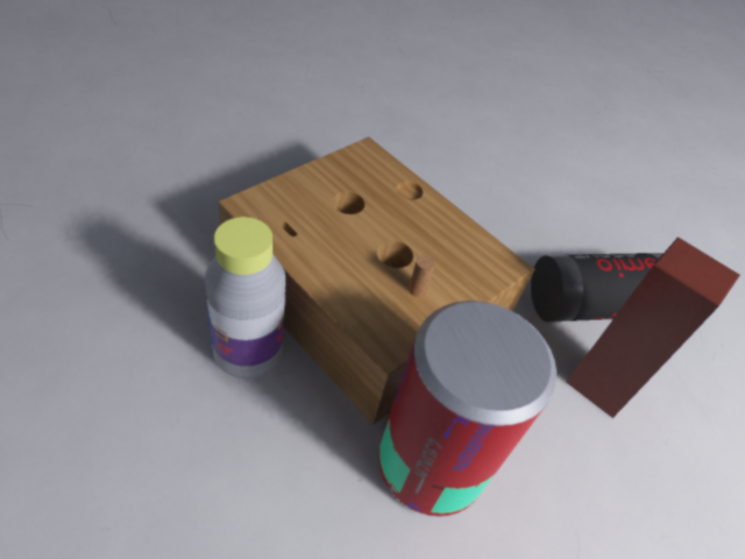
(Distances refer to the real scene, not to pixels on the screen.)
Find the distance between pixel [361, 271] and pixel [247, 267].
0.085 m

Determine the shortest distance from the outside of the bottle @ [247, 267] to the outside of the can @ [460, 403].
0.083 m

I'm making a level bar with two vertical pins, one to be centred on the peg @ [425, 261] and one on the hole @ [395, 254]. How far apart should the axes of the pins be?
0.031 m

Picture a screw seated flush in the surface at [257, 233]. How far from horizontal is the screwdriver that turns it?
90 degrees

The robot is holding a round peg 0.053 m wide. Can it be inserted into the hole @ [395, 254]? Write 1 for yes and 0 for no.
0

